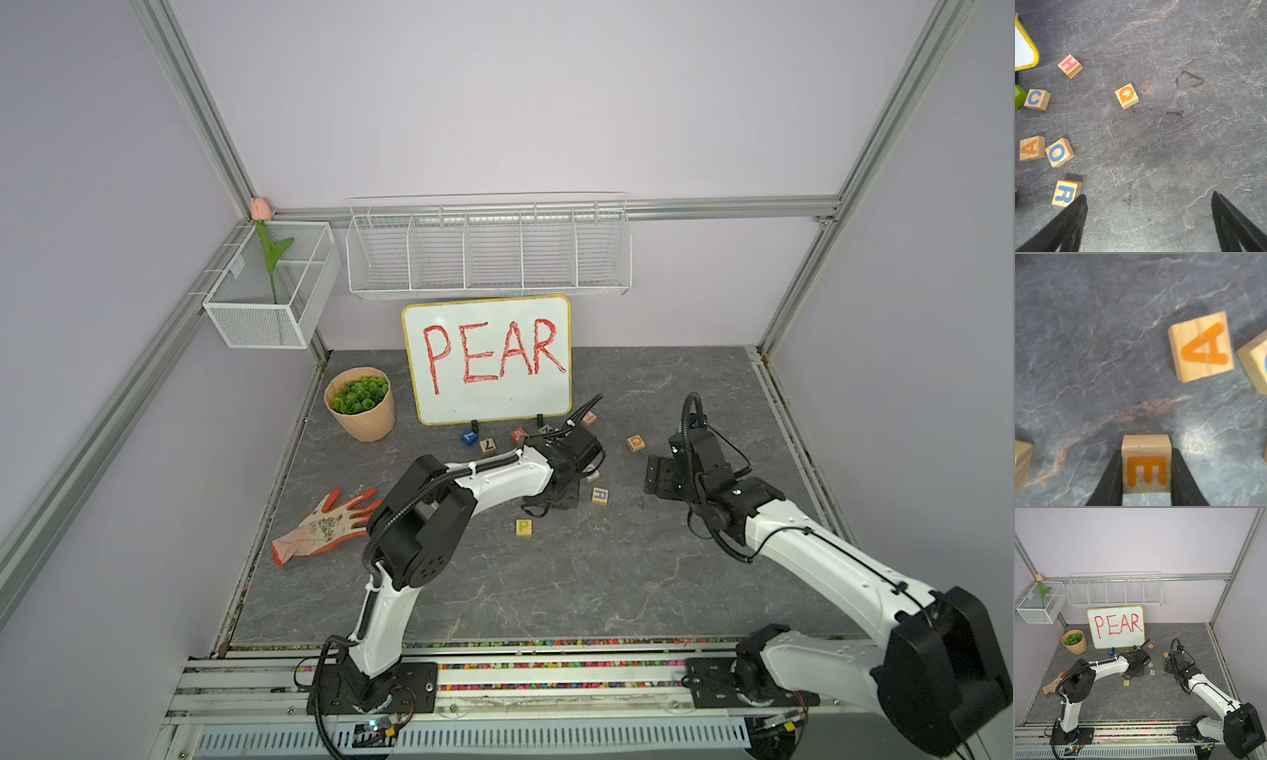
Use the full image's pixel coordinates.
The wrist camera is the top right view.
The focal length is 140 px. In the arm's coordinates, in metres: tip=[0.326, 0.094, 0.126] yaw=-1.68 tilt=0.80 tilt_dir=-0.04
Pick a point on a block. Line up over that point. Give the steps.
Block: pixel (1032, 148)
Going straight down, the gripper lands at: (1154, 189)
Error right in the image ~ -0.186 m
Error up in the image ~ 0.051 m
Image right, in the arm's axes = (cos(yaw), sin(yaw)) = (cos(-1.68), sin(-1.68)) = (-0.109, -0.994)
Image up, in the arm's axes = (-sin(yaw), cos(yaw)) = (0.994, -0.109)
Move = error right * image right + error up * image up = -0.186 * (-0.109, -0.994) + 0.051 * (0.994, -0.109) = (0.071, 0.179) m
Target = tip + move = (0.326, 0.094) + (0.071, 0.179) = (0.397, 0.273) m
Distance to move = sqrt(0.071**2 + 0.179**2) = 0.193 m
Lined up already (within 0.02 m)? 0.193 >= 0.02, so no
